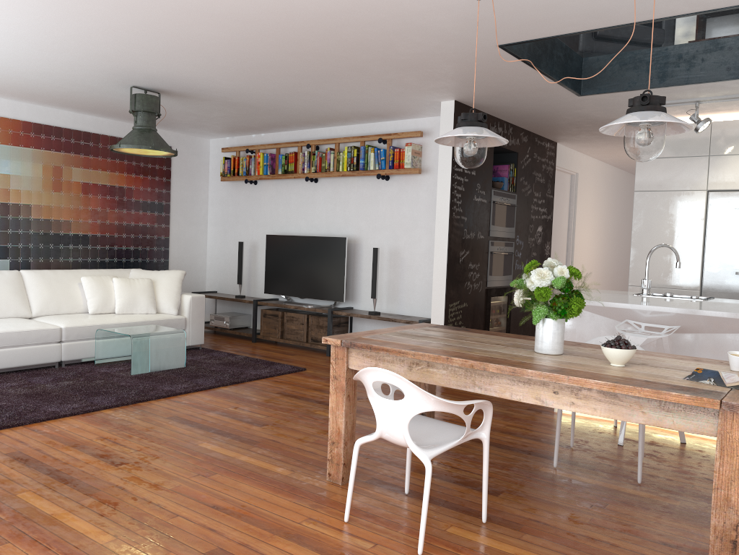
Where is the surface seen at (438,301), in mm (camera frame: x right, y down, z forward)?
(623, 219, 5786)

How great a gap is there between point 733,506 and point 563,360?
0.86m

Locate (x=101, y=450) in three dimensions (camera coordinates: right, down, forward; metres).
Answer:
(-1.49, 0.96, 3.56)

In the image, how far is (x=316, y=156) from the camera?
23.4 ft

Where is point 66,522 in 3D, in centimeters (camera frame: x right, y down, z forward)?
(-126, 102, 266)

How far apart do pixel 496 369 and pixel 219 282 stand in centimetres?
629

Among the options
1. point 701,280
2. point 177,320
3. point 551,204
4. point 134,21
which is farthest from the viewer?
point 551,204

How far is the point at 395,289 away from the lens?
6723 millimetres

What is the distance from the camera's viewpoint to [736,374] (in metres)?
2.44

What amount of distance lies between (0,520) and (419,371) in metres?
1.87

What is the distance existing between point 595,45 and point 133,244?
550cm

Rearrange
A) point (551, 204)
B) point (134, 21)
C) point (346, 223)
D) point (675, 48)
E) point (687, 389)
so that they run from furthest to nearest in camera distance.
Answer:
point (551, 204)
point (346, 223)
point (675, 48)
point (134, 21)
point (687, 389)

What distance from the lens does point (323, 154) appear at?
7.11 meters

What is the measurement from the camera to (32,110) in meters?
6.63

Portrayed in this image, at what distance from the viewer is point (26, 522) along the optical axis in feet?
8.67

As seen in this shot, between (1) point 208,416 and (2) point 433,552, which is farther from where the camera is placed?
(1) point 208,416

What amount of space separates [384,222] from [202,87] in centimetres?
229

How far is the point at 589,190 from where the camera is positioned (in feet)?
28.4

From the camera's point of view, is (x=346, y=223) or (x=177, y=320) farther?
(x=346, y=223)

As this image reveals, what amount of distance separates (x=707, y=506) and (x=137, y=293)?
5254 millimetres

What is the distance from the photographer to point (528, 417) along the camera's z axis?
4.65 m

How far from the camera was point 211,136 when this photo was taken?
829cm

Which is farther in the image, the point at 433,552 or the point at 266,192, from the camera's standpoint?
the point at 266,192
